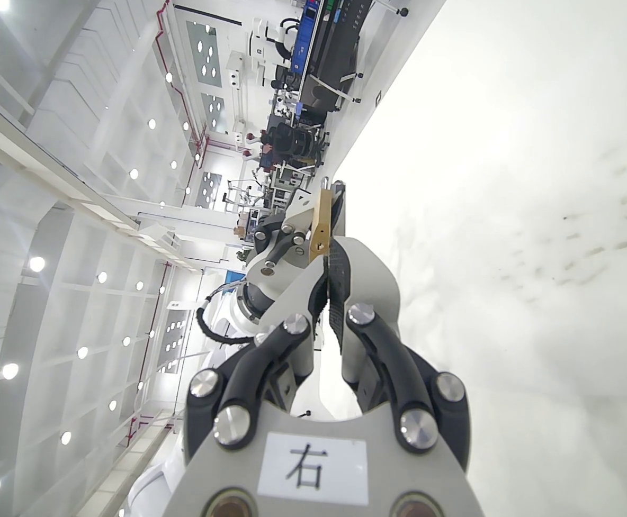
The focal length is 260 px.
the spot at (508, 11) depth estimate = 8 in
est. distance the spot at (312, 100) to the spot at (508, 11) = 171 in
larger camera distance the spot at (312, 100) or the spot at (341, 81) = The spot at (312, 100)
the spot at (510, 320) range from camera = 7 in
